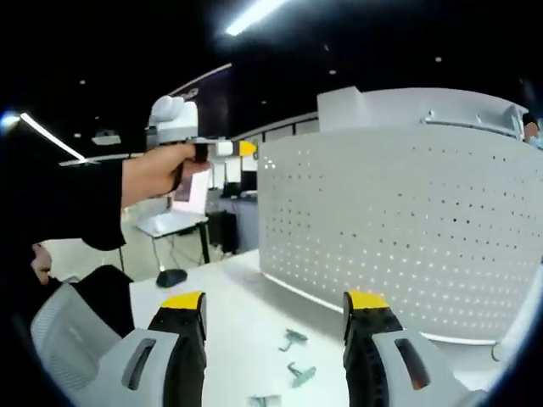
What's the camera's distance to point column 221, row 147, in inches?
around 10.2 inches

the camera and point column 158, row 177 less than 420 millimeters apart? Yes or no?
yes

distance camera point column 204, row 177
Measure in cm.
around 73.9 centimeters

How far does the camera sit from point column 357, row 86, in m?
around 2.089 meters

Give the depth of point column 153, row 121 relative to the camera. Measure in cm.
around 19.8 centimeters

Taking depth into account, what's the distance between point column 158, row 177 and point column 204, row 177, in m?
around 0.546 meters

